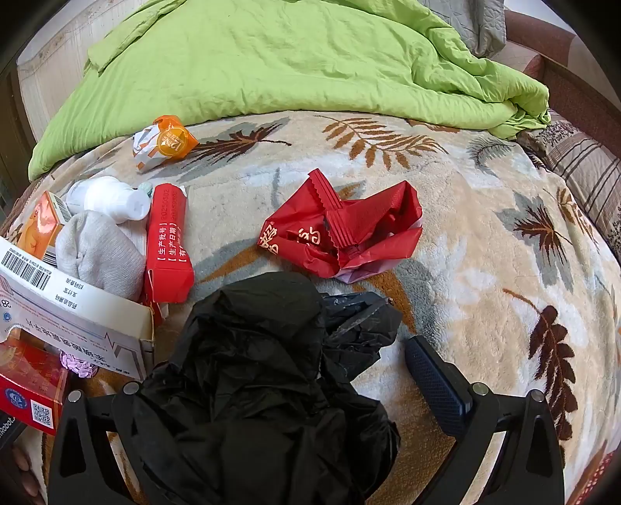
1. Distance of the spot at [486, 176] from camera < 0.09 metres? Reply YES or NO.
NO
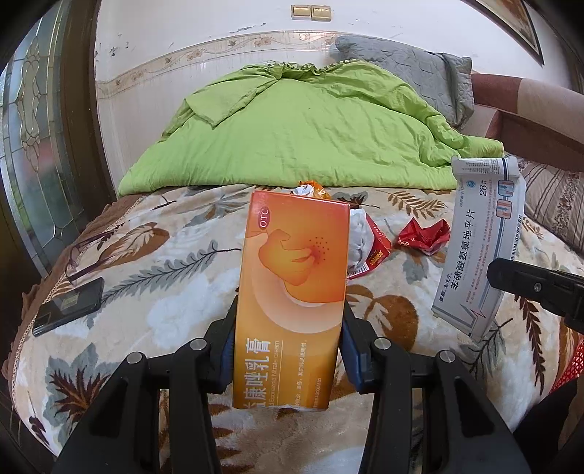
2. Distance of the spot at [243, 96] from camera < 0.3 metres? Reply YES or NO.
NO
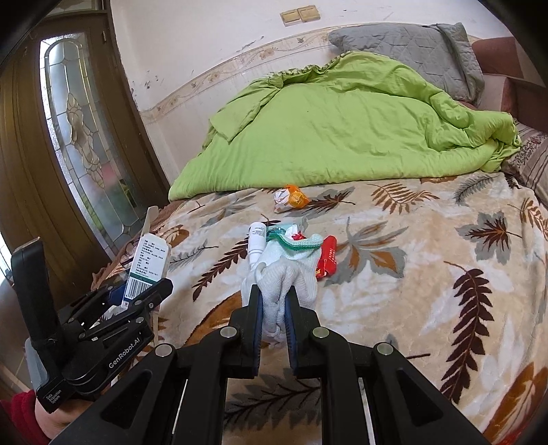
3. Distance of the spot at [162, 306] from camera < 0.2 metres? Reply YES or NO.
NO
